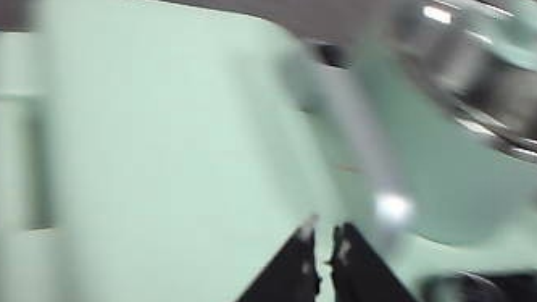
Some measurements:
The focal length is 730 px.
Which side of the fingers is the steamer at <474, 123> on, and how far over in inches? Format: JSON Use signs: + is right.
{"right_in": 3.1}
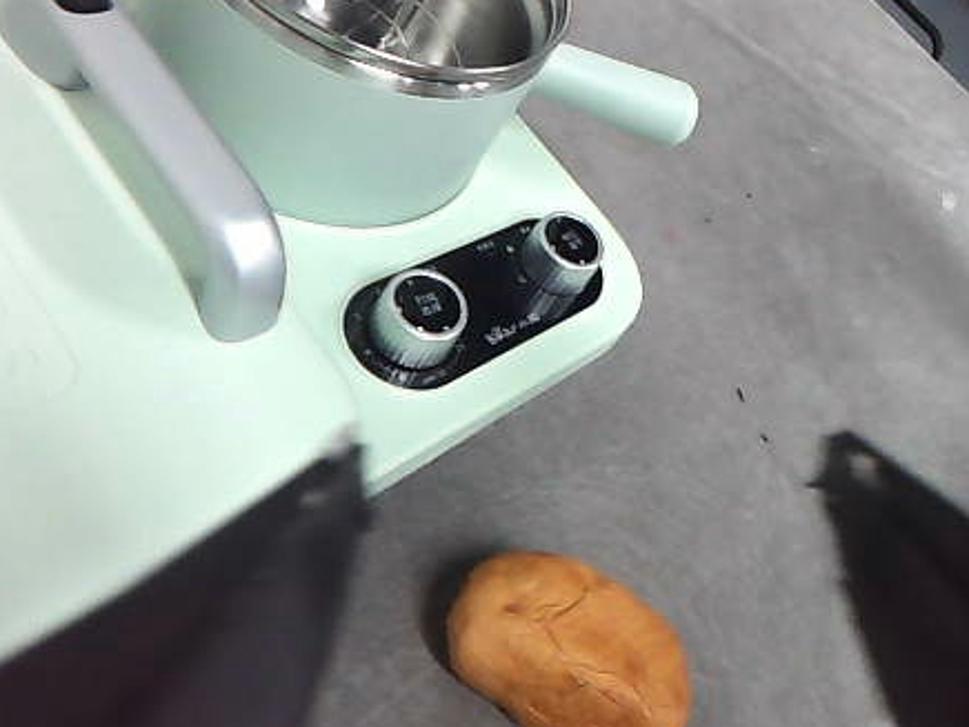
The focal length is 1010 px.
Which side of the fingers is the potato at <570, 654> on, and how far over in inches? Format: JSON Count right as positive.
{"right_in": -0.4}
